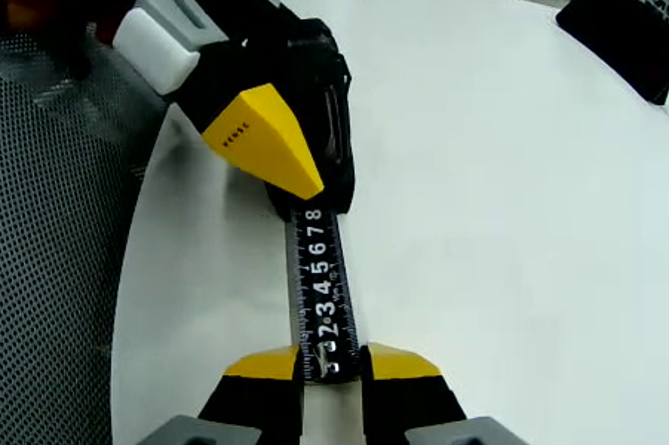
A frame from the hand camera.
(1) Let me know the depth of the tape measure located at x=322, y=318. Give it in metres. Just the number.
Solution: 0.122
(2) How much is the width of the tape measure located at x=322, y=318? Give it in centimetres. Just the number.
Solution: 2.5
